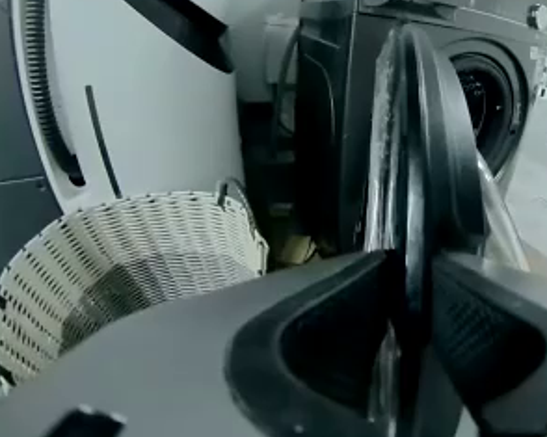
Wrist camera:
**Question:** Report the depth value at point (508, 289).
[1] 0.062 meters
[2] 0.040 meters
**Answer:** 1

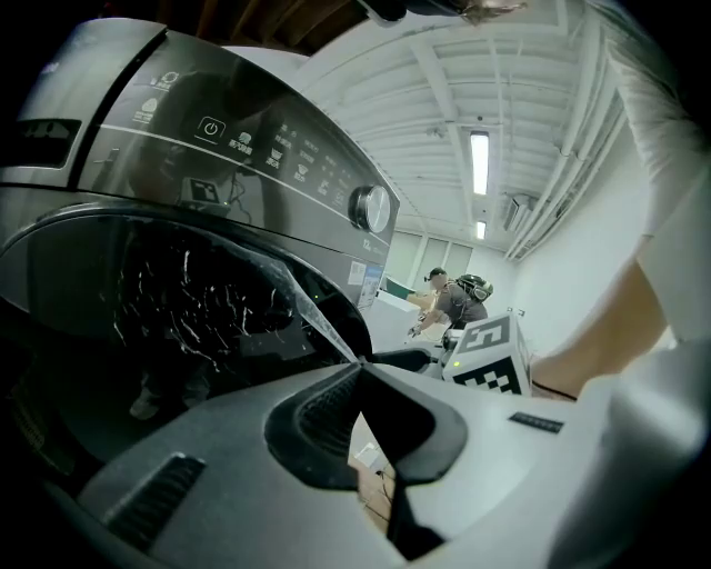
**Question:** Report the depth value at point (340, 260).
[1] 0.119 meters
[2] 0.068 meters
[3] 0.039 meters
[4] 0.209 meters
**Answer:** 4

